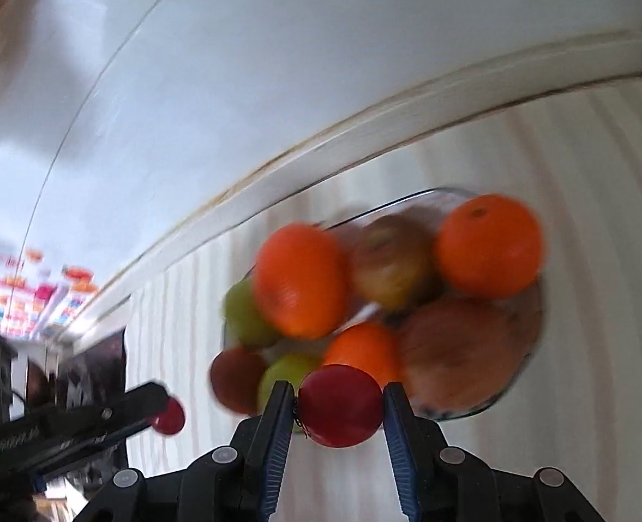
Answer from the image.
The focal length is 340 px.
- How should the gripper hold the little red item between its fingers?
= Squeeze it only lightly, so its skin doesn't split or get crushed.
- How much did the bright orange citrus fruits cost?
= I can't tell their price from a photo.
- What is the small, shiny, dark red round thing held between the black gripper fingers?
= A small red fruit, perhaps a grape or tomato
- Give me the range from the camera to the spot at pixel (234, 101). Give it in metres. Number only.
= 0.255
